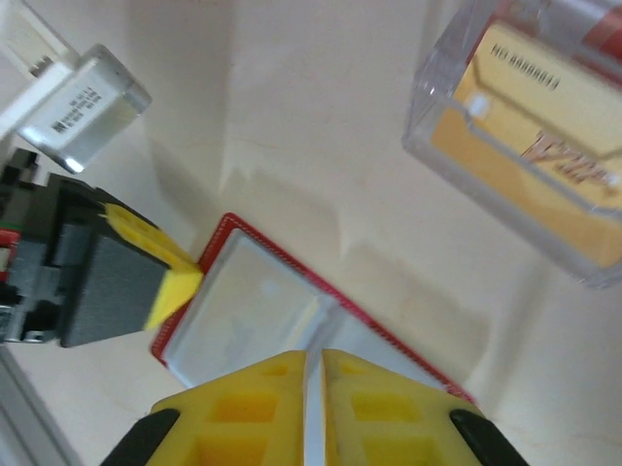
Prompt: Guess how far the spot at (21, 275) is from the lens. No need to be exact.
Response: 0.14 m

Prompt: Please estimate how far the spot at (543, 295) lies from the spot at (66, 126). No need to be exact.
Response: 0.20 m

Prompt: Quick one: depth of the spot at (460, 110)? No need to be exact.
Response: 0.15 m

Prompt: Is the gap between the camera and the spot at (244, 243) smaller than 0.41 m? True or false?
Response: True

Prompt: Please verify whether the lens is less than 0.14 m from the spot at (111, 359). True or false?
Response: False

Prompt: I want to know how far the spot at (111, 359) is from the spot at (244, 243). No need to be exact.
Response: 0.14 m

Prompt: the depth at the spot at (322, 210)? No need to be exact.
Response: 0.20 m

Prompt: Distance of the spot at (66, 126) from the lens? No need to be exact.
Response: 0.14 m

